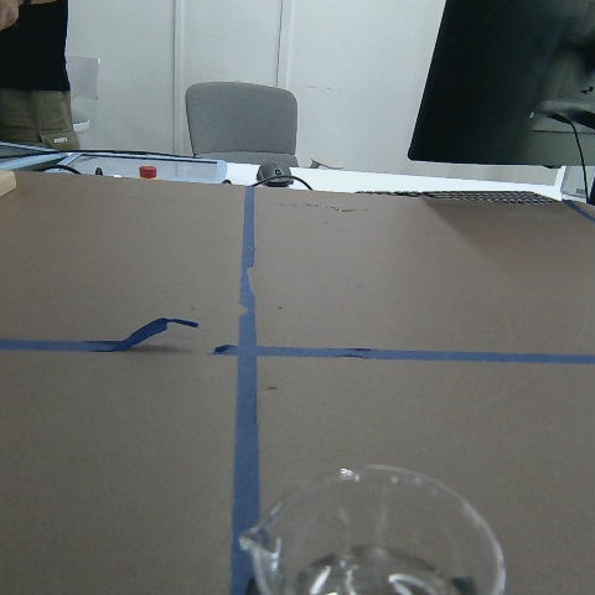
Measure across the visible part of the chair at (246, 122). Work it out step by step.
Real size ≈ 42.3 cm
Endpoints: (187, 120), (296, 125)
Apparent size = sqrt((296 - 187)^2 + (125 - 120)^2) = 109 px
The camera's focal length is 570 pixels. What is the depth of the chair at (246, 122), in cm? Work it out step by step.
Distance from the camera = focal length * real size / apparent size = 570 * 42.3 / 109 = 221.2 cm
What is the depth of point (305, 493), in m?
0.215
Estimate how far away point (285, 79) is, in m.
2.436
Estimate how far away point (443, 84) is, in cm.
70.9
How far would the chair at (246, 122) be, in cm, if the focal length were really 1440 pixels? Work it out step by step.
Distance from the camera = focal length * real size / apparent size = 1440 * 42.3 / 109 = 558.8 cm
